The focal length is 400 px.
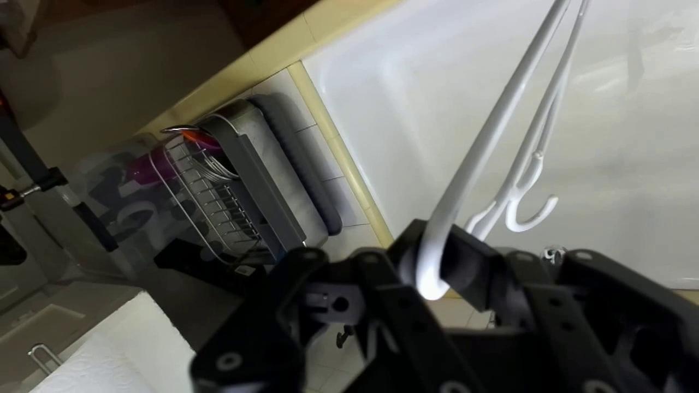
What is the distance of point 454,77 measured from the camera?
0.724 m

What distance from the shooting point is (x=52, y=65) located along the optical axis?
144.0cm

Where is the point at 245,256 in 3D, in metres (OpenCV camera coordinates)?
(-0.269, 0.146, 1.002)

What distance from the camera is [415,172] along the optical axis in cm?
84.6

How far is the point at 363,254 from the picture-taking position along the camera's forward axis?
126 mm

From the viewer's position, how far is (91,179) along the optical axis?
989 millimetres

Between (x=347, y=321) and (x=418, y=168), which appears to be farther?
(x=418, y=168)

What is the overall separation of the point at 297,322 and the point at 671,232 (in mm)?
699

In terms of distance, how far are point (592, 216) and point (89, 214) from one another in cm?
105.0

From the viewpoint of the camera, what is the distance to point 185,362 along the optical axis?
0.683 metres

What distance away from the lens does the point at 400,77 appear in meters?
0.782

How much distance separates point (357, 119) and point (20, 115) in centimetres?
130.9

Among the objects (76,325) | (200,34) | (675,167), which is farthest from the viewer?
(200,34)

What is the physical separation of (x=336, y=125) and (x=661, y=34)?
1.617 ft

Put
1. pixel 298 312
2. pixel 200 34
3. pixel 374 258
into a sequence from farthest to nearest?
pixel 200 34 > pixel 374 258 > pixel 298 312

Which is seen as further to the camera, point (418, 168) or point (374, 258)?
point (418, 168)

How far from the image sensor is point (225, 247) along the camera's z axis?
103.5 centimetres

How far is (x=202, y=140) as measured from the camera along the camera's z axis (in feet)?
2.103

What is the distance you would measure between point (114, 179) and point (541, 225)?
3.309ft

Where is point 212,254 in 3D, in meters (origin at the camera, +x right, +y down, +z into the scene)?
(-0.353, 0.141, 1.010)

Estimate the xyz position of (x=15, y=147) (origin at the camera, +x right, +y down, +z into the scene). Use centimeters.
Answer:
(-53.6, -8.1, 63.7)

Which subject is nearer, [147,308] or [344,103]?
[147,308]

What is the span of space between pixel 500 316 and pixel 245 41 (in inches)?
84.04
